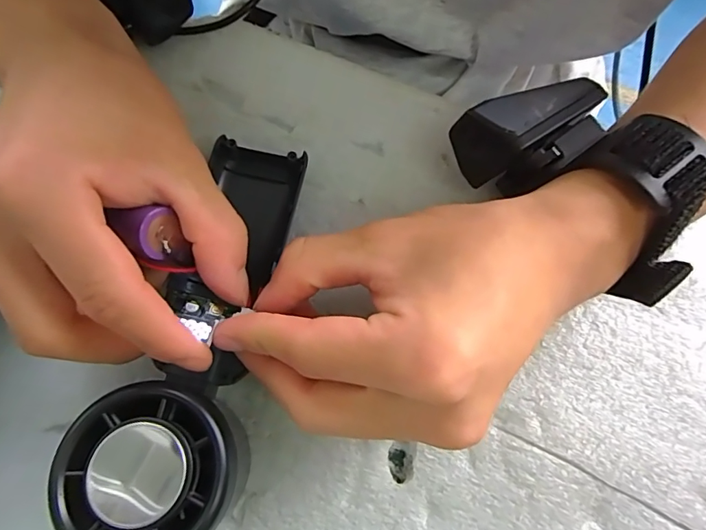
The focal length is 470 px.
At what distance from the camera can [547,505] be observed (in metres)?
0.195

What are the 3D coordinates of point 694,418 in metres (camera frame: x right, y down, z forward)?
(0.143, 0.064, 0.203)

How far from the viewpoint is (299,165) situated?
0.689 ft

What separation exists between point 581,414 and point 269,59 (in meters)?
0.219

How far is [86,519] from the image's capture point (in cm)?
14.1

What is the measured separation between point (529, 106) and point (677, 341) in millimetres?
122

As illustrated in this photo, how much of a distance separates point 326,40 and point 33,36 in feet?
0.672

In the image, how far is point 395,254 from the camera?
0.151 metres

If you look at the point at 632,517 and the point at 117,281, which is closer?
the point at 117,281

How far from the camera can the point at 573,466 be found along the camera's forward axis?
19.8 centimetres

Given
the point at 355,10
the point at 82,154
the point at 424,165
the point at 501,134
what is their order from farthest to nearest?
the point at 355,10 → the point at 424,165 → the point at 501,134 → the point at 82,154

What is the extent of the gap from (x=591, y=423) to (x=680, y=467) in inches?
1.50

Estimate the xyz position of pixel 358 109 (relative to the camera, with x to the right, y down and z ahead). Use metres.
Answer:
(0.002, -0.077, 0.231)

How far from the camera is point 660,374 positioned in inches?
8.20

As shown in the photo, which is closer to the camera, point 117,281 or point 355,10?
point 117,281

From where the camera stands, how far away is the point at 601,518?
196 millimetres

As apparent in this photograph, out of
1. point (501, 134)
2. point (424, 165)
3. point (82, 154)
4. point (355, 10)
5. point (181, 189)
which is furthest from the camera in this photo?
point (355, 10)

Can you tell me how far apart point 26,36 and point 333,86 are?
12.8 centimetres

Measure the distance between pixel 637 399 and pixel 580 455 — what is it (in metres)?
0.035

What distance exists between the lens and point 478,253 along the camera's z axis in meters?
0.145

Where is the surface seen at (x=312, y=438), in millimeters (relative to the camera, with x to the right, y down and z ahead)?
(-18, 74, 199)

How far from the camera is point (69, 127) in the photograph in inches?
5.21

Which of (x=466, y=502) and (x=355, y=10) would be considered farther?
(x=355, y=10)
